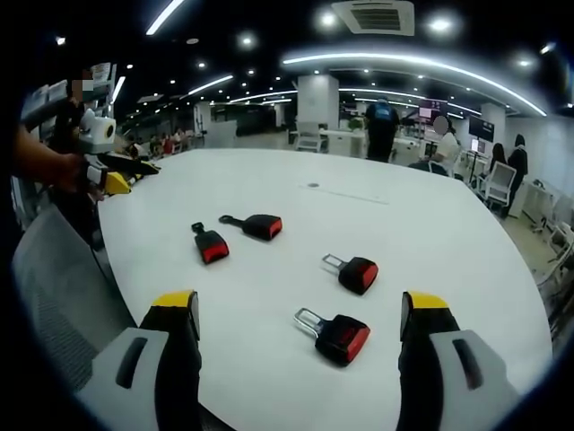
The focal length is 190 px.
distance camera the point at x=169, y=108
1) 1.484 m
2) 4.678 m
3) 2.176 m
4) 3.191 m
2)
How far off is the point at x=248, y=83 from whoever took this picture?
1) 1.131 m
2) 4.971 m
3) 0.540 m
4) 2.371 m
2)
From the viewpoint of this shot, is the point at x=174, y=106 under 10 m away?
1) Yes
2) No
1)
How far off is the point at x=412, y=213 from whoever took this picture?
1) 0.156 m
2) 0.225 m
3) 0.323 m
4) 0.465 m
4)
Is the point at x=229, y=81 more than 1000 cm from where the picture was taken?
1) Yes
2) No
2)
